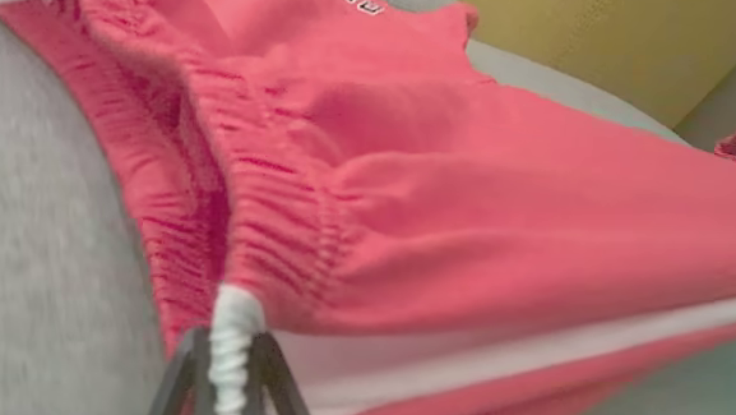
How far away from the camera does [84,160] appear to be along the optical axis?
0.478 ft

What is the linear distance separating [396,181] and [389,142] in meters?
0.025

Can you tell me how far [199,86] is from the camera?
13.9 centimetres

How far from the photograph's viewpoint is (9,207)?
0.123 meters

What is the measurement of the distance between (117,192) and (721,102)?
94.2 centimetres

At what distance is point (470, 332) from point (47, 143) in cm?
10.9

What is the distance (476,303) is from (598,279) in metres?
0.045

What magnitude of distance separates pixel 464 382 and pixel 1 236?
0.341ft

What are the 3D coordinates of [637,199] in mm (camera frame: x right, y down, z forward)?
(82, -1, 219)

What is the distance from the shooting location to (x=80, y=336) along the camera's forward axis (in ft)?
0.365

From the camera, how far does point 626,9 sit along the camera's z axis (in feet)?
2.465

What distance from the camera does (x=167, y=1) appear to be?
173mm

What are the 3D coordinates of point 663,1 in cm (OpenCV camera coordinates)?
(30.3, -21.1, 76.6)

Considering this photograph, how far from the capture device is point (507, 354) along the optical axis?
0.153m

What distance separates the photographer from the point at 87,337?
112 millimetres

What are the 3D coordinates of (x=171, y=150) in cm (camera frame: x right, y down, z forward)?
(-4.8, -1.5, 15.2)

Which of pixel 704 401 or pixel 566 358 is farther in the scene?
pixel 704 401

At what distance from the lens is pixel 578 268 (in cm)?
17.0
